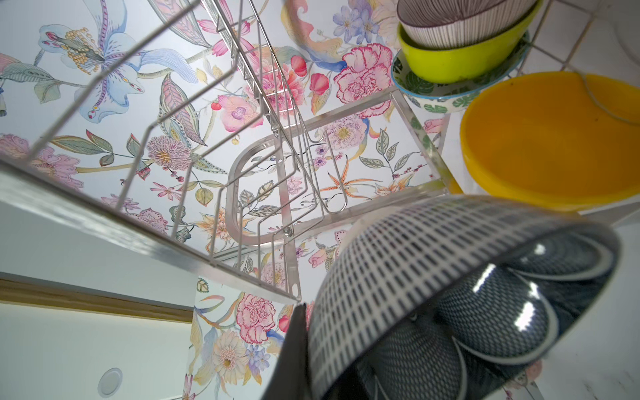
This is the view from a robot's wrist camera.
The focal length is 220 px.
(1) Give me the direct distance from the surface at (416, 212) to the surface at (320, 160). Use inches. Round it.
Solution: 21 inches
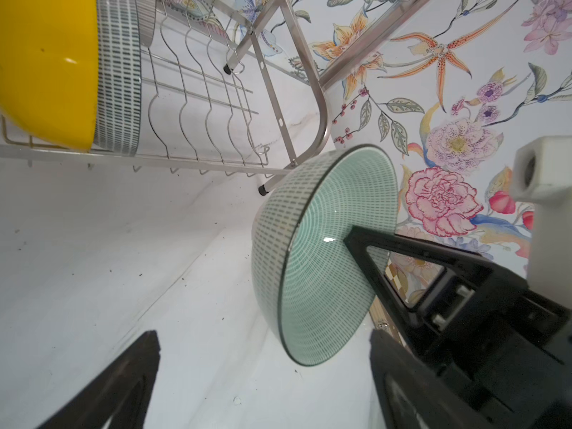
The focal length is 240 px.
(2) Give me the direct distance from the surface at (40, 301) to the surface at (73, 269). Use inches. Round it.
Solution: 1 inch
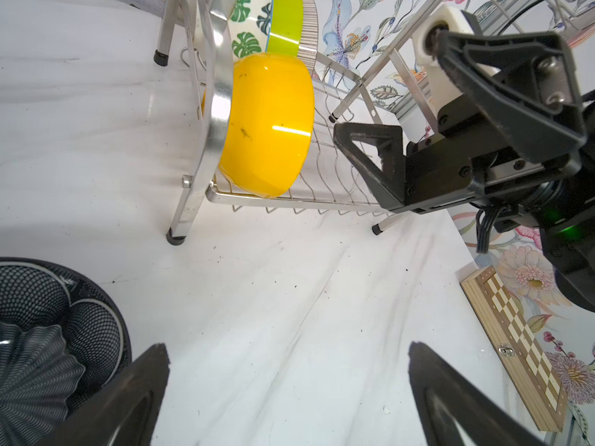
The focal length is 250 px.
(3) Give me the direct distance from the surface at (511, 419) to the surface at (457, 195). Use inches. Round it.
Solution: 6 inches
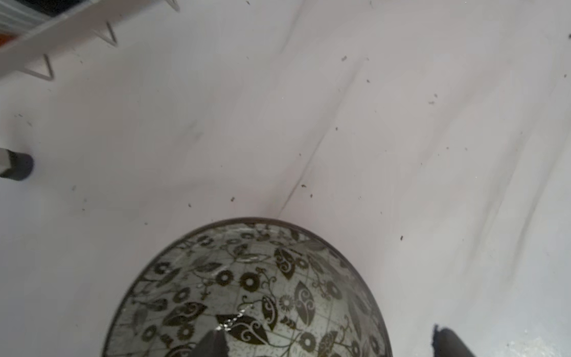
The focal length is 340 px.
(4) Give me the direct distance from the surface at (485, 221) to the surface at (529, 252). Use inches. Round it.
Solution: 1 inch
